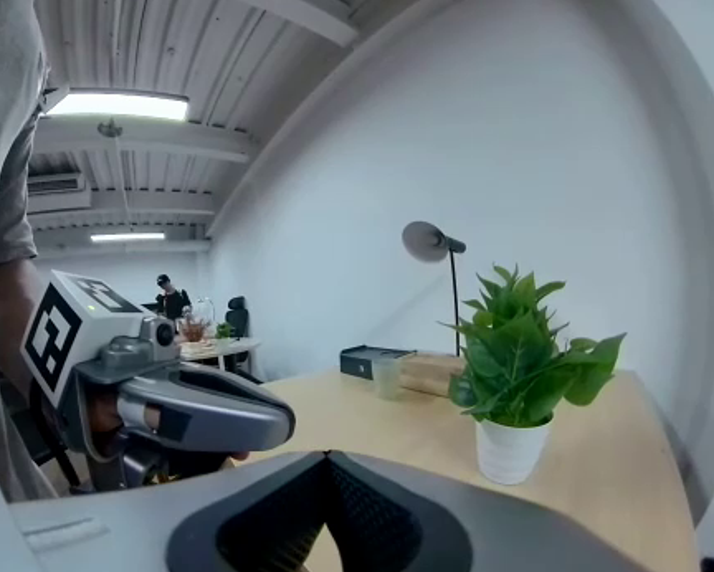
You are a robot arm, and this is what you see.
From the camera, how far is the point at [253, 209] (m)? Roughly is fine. 2.7 metres
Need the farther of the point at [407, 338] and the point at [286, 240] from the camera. The point at [286, 240]
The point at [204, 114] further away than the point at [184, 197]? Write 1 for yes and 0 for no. 0
